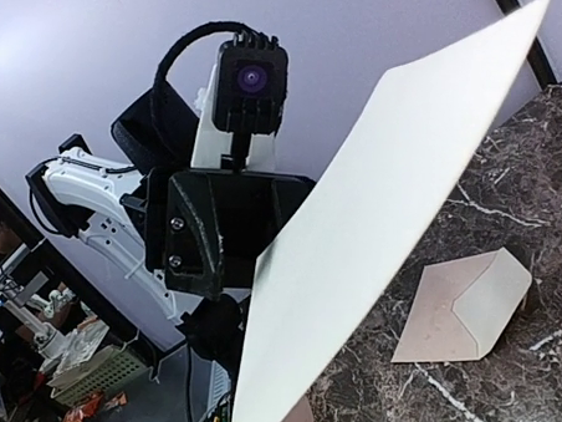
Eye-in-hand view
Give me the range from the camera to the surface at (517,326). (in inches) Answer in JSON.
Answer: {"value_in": 15.5}
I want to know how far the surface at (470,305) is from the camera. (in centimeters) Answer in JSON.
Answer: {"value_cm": 46.2}
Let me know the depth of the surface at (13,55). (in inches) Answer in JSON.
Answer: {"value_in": 24.8}
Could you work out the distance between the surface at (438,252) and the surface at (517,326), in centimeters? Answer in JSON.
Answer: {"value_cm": 19.8}
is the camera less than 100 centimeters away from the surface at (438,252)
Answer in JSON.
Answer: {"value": true}
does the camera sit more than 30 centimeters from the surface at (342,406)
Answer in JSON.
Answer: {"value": true}
